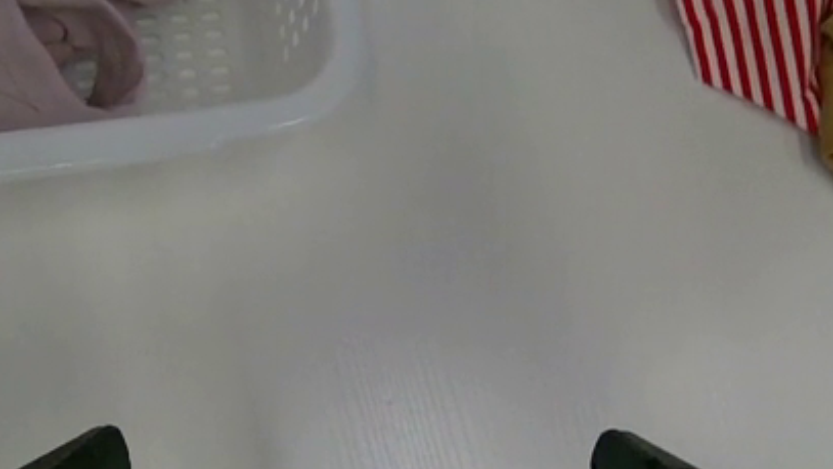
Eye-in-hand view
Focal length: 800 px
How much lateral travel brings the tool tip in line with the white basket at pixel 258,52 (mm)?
58 mm left
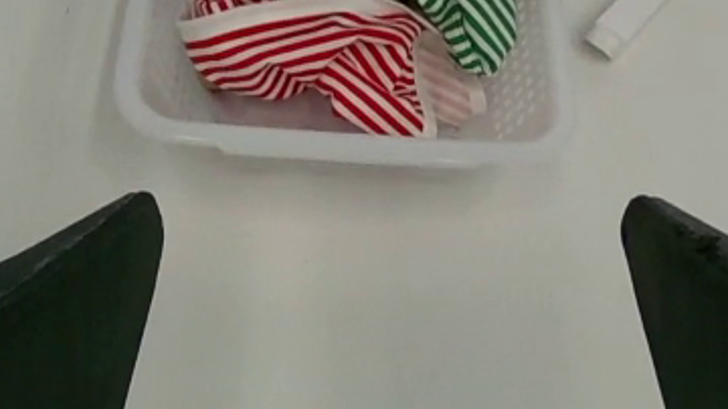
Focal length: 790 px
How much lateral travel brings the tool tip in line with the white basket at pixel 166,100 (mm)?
141 mm left
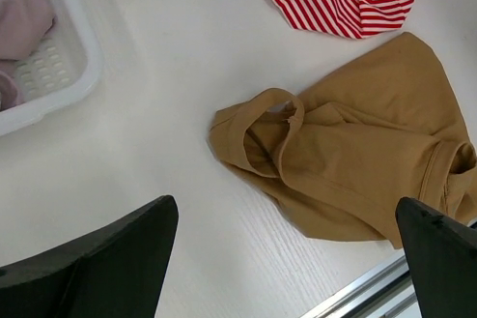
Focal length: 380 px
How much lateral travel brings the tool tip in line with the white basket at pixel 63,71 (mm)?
245 mm left
